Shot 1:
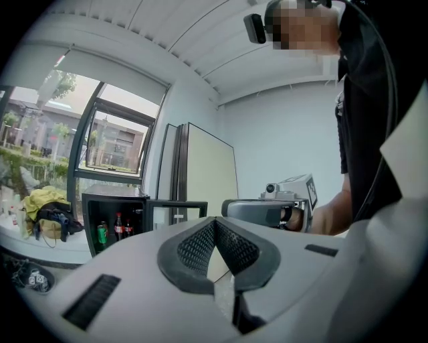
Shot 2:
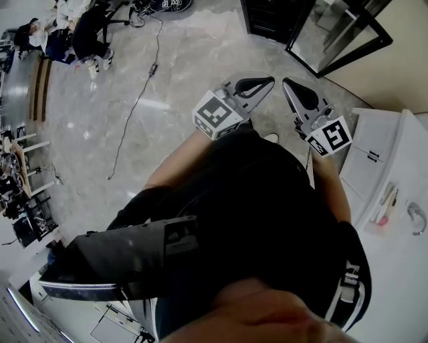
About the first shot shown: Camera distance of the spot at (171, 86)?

1.26 m

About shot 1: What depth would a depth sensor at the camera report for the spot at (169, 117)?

1.15 m

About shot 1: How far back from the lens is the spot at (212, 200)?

1.05 m

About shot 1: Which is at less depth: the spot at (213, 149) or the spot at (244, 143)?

the spot at (213, 149)

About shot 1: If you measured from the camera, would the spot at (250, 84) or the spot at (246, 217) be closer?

the spot at (246, 217)

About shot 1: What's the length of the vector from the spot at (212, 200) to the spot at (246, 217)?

0.98 m

